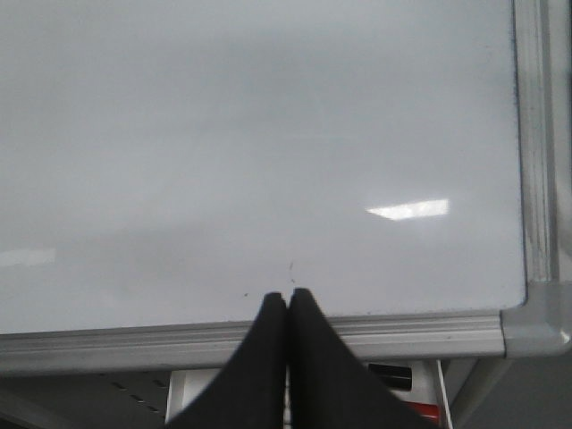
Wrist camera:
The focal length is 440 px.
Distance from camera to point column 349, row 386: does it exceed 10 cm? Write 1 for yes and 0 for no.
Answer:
0
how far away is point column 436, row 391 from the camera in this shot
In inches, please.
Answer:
about 12.3 in
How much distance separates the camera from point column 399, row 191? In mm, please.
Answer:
about 183 mm
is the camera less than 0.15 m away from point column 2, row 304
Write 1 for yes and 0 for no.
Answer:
0
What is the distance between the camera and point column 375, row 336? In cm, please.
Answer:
about 18.4 cm
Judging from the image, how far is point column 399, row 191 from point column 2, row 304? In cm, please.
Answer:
about 19.2 cm
